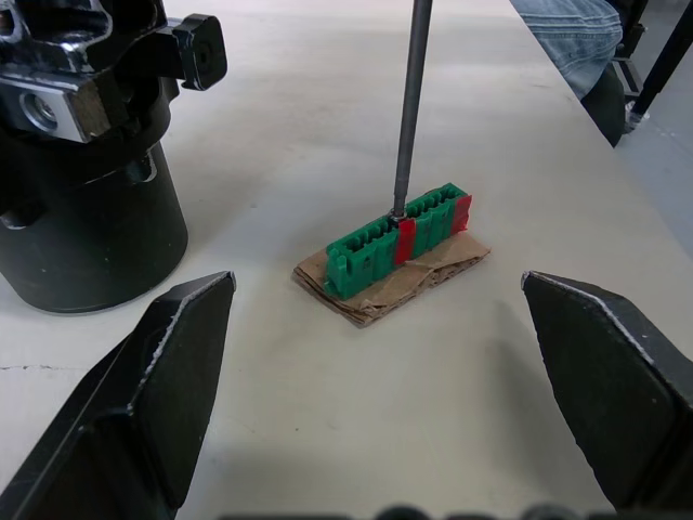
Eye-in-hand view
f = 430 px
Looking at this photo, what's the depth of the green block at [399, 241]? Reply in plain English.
The green block at [399, 241] sits 0.110 m from the camera.
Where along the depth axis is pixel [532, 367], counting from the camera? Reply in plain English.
The scene depth at pixel [532, 367] is 0.100 m.
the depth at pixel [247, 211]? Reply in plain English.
The camera is separated from pixel [247, 211] by 0.139 m.
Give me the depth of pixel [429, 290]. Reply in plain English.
Pixel [429, 290] sits 0.116 m from the camera.
